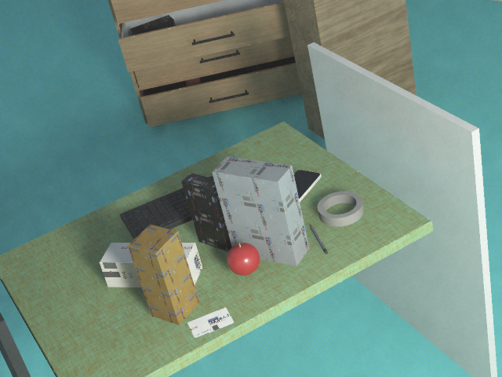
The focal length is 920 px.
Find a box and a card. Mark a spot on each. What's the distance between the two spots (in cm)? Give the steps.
Box: at (262, 208), depth ≈ 193.4 cm
Card: at (210, 322), depth ≈ 189.2 cm
Gap across the image ≈ 25.6 cm
Depth gap = 193.4 − 189.2 = 4.2 cm
Total distance = √(gap across the image² + depth gap²) = √(25.6² + 4.2²) = 25.9 cm
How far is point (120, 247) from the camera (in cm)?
205.1
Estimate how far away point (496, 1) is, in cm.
428.5
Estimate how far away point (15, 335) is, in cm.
297.9
